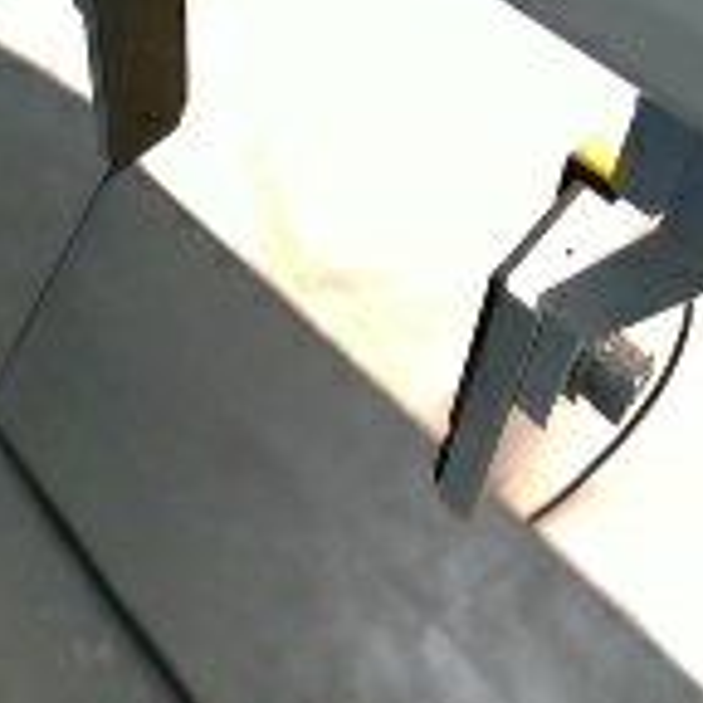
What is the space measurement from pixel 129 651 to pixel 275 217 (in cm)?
35.3

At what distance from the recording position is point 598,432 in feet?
1.86

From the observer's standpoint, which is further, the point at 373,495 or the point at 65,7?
the point at 65,7

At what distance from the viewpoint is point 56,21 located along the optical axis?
32.97 inches

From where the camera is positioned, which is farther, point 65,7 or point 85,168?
point 65,7

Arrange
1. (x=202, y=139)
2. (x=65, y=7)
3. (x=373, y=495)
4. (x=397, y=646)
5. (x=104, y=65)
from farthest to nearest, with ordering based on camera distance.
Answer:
(x=65, y=7) → (x=202, y=139) → (x=373, y=495) → (x=397, y=646) → (x=104, y=65)

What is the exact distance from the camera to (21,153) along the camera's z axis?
0.55 meters

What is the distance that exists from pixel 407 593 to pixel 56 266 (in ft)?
1.06

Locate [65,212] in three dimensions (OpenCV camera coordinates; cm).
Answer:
(-22.2, -8.2, 57.7)

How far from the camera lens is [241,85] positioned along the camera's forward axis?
2.340ft

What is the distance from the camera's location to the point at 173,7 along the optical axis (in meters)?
0.14

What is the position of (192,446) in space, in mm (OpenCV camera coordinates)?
(-102, 46, 480)

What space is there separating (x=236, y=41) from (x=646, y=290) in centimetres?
67.0

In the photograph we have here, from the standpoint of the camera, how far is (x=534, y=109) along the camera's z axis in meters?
0.60

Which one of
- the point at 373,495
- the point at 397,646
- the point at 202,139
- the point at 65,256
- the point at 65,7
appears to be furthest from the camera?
the point at 65,7

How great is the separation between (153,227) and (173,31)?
1.528 feet

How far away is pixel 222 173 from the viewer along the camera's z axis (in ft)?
2.33

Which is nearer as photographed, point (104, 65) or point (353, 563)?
point (104, 65)

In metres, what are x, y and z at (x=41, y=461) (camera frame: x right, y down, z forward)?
(-0.199, 0.052, 0.468)

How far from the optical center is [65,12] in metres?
0.83

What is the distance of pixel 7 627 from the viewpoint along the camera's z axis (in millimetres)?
357

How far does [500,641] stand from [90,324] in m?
0.32

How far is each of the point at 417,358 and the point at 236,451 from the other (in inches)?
7.43
